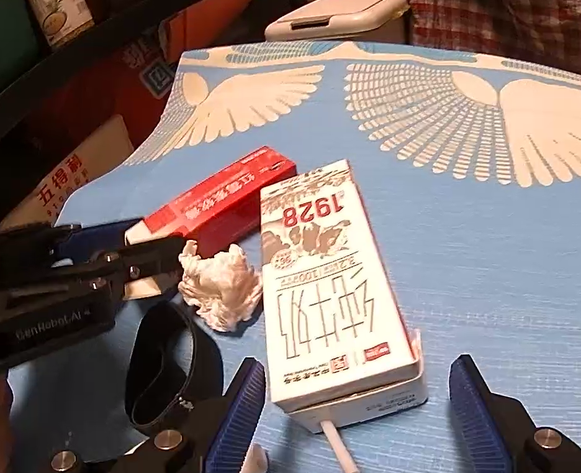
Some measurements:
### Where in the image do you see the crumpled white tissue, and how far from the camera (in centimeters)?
(223, 288), 17.1 cm

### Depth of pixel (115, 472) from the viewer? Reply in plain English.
6.9 cm from the camera.

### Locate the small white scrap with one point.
(254, 463)

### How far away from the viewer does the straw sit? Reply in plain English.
It's 11.2 cm away.

